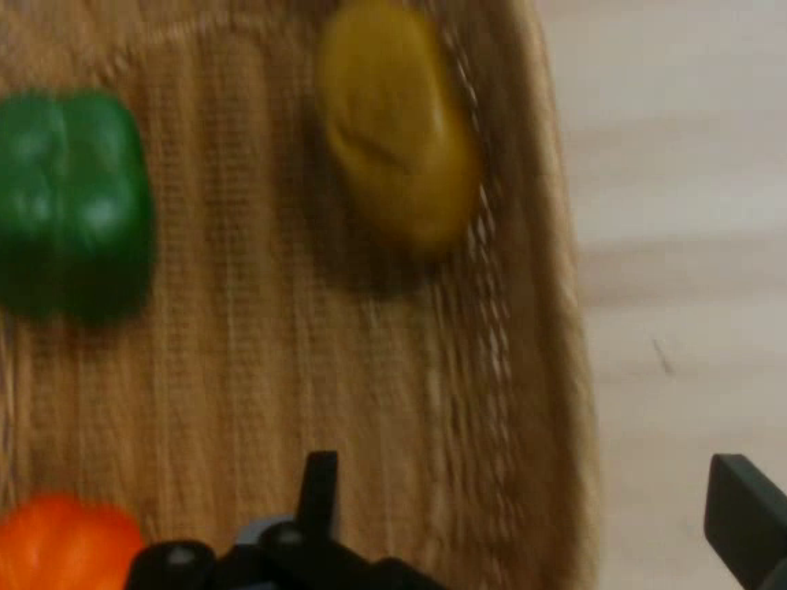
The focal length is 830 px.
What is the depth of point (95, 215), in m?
0.270
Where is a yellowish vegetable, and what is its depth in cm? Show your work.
Location: (394, 123)
Edge pixels: (330, 148), (464, 106)
Apparent size = sqrt((464 - 330)^2 + (148 - 106)^2) = 140 px
Actual size ≈ 4.8 cm
Distance = focal length * actual size / apparent size = 830 * 4.8 / 140 = 28.5 cm
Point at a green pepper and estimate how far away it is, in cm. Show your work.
Location: (59, 206)
Edge pixels: (56, 95), (56, 314)
Apparent size = 314 - 95 = 219 px
Actual size ≈ 7.6 cm
Distance = focal length * actual size / apparent size = 830 * 7.6 / 219 = 28.8 cm
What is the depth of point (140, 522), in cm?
33.1
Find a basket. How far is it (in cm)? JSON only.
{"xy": [286, 385], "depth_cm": 33.0}
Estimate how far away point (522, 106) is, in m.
0.264
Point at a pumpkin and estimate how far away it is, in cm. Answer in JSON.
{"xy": [32, 576], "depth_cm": 28.1}
